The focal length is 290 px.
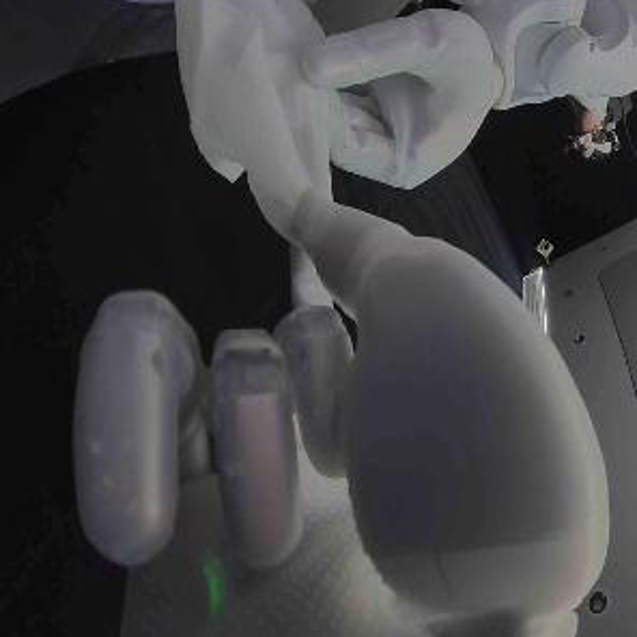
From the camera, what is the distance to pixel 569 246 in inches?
76.19

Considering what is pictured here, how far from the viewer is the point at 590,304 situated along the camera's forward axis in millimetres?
1436

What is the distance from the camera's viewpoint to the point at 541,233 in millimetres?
2041

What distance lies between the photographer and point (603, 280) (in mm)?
1449

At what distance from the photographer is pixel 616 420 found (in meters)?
0.901

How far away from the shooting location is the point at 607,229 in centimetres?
168.7
